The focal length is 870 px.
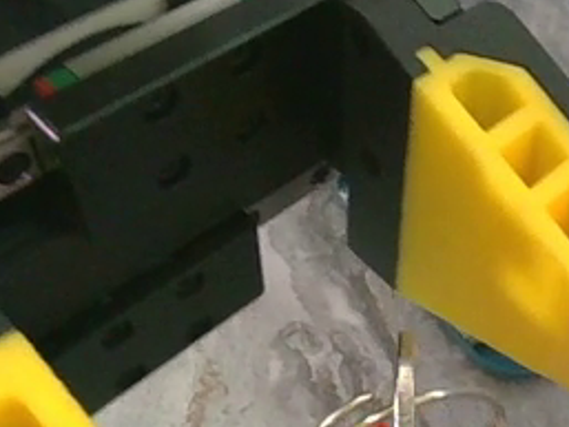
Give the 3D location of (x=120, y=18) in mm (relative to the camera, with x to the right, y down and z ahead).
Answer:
(-26, -32, 144)

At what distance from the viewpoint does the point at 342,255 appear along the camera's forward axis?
0.596 meters

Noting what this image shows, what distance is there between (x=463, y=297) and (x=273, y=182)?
0.139 ft

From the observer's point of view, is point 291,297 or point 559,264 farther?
point 291,297

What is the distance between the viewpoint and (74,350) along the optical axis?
154mm

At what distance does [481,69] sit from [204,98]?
4.5cm

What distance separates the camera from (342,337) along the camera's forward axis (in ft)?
1.796

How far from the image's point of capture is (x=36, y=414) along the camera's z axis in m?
0.105

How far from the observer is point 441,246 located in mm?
154

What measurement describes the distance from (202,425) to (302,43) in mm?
391

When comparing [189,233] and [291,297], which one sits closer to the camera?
[189,233]

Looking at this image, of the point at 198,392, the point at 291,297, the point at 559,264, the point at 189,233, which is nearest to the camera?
the point at 559,264

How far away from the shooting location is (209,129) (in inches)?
5.71

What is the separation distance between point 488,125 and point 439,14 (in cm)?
2.1

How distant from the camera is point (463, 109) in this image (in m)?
0.135

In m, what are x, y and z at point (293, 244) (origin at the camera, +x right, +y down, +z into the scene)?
(0.008, 0.021, 0.604)

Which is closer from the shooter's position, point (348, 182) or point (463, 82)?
point (463, 82)

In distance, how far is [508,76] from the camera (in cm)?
13.9

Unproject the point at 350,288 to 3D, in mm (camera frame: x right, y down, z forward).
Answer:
(45, 50, 575)

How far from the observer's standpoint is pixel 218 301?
0.175 meters

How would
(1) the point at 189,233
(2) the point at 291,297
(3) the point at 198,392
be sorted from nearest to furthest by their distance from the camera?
1. (1) the point at 189,233
2. (3) the point at 198,392
3. (2) the point at 291,297

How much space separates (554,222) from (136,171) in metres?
0.067

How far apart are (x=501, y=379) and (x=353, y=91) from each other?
0.411 metres
